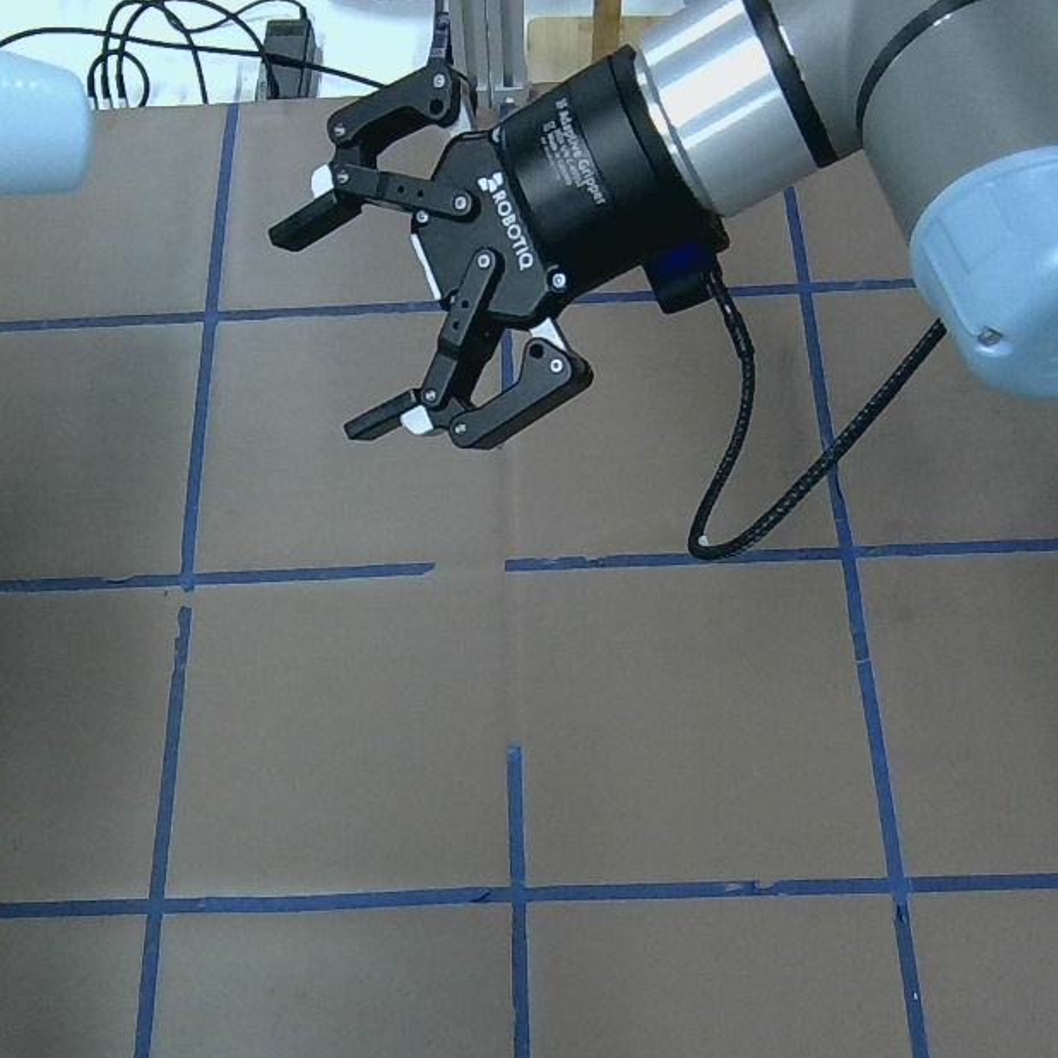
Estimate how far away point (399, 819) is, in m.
0.81
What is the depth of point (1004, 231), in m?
0.33
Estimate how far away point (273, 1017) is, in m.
0.76
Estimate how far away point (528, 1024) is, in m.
0.75
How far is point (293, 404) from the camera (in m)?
0.95
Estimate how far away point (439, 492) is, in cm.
91.1
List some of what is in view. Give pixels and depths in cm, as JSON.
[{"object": "black power adapter", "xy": [290, 65], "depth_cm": 118.5}]
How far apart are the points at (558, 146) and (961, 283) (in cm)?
16.0
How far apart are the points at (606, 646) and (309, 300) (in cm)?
38.9
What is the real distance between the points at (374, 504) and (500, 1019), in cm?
38.1
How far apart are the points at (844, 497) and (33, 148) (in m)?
0.60
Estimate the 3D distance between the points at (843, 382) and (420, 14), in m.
0.62
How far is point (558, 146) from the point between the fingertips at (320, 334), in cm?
14.1
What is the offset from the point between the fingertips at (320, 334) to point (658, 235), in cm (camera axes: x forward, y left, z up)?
-7.5, -13.6, 2.1
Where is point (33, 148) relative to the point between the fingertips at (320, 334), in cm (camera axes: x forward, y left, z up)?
3.3, 13.8, 9.4
